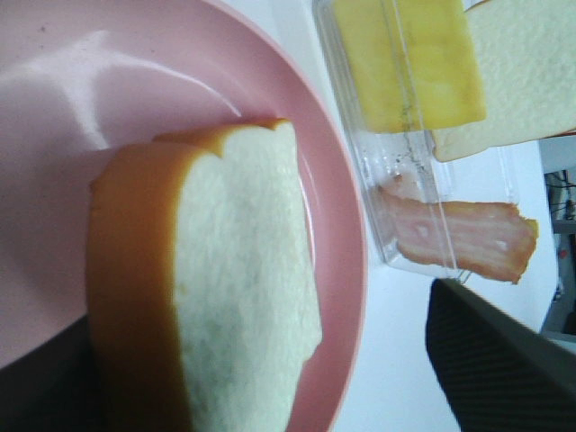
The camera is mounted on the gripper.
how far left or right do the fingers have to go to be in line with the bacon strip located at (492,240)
11.1 cm to the right

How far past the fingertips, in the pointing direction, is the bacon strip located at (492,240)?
Around 11.1 cm

